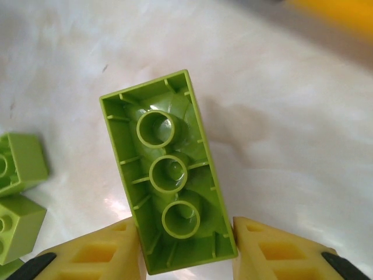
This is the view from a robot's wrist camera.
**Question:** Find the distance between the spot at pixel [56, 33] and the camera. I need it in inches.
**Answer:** About 6.2 inches

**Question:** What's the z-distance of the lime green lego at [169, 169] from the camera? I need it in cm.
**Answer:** About 9.1 centimeters

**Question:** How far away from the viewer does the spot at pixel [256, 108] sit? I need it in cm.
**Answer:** About 12.1 centimeters

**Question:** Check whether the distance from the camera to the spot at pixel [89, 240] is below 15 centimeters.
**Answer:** Yes

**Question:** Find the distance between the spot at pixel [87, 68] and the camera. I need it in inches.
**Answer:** About 5.9 inches

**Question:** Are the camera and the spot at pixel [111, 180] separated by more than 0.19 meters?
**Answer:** No

